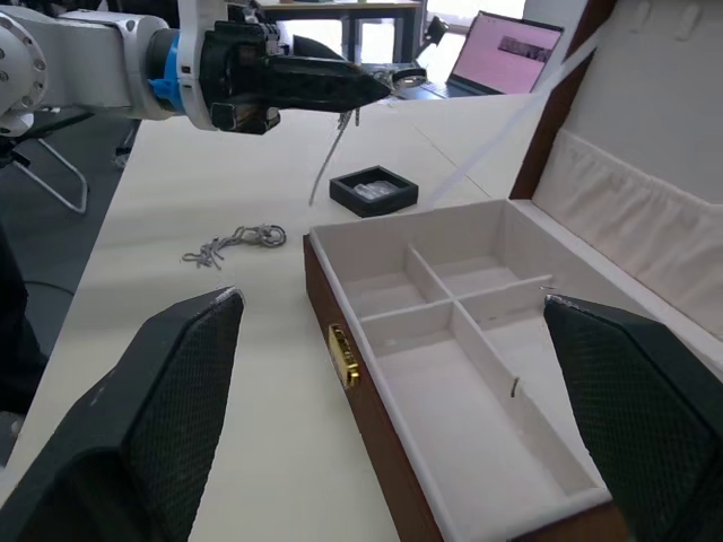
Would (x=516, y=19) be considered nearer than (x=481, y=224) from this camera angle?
No

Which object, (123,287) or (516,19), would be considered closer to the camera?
(123,287)

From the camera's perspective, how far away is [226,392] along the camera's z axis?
8.8 centimetres

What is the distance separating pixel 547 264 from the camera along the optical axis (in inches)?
12.56

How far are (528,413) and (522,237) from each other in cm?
14.6

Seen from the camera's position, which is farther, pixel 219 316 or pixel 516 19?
pixel 516 19

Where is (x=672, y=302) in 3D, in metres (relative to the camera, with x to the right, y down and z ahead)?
(0.183, 0.018, 0.259)

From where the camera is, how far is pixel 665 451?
6.5 centimetres

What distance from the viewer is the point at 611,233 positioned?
0.295 metres

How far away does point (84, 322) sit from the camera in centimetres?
31.2

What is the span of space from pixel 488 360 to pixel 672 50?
0.212 metres

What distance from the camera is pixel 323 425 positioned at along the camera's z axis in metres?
0.249

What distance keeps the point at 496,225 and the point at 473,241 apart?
0.022 metres

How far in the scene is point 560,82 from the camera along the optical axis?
0.310 m

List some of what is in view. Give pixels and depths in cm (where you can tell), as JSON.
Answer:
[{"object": "black display case", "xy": [366, 190], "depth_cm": 46.4}, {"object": "chain", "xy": [324, 168]}]

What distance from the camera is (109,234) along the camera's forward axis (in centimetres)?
40.5

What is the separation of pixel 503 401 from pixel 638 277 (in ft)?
0.395

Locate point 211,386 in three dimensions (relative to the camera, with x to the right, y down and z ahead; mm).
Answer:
(-27, 21, 80)
